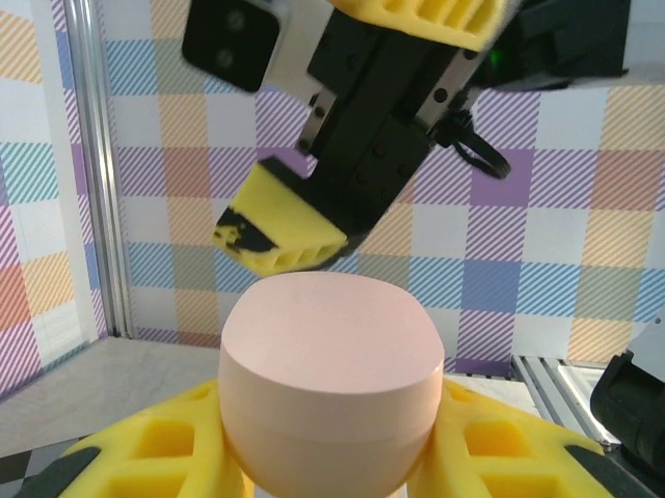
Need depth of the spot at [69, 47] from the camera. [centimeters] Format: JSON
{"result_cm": 67.3}
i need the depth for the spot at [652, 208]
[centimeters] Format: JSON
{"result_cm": 60.1}
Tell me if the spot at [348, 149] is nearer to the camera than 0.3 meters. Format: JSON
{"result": true}
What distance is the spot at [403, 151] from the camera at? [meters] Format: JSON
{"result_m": 0.179}
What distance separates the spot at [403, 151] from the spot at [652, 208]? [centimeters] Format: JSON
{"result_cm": 61.8}
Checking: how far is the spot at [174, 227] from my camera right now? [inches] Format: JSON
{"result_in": 29.7}
